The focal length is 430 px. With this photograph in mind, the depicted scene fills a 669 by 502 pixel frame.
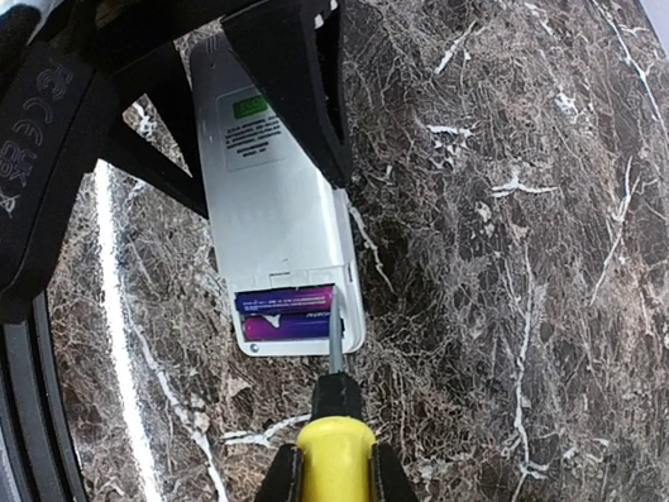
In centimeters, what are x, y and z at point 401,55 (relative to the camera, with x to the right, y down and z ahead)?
(5.6, -16.3, 33.3)

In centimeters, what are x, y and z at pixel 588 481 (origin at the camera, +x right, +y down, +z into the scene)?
(23.0, 21.0, 30.9)

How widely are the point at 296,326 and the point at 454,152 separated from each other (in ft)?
0.73

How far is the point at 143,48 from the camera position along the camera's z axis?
9.8cm

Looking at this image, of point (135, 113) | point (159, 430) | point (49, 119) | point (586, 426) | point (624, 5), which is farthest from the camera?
point (624, 5)

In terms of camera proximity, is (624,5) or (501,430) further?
(624,5)

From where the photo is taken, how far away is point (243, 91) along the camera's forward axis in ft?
0.51

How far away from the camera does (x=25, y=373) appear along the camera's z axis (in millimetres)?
243

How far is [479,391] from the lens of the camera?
0.30 metres

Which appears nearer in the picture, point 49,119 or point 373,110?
point 49,119

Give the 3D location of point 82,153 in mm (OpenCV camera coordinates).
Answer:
(-46, -18, 69)

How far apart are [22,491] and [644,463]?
54.9 cm

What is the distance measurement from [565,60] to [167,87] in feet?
1.29

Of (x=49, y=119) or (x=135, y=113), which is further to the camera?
(x=135, y=113)

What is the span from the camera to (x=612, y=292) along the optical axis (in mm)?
340

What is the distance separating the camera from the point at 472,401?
0.984 ft

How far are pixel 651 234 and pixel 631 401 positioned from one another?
0.17m

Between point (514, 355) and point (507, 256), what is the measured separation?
0.258ft

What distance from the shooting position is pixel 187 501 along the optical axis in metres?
0.25

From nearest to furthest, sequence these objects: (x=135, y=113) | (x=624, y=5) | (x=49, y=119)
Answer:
(x=49, y=119) → (x=135, y=113) → (x=624, y=5)

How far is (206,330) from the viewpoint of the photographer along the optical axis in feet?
0.90

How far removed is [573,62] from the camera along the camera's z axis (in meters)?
0.37

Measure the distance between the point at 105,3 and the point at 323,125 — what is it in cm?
7.2
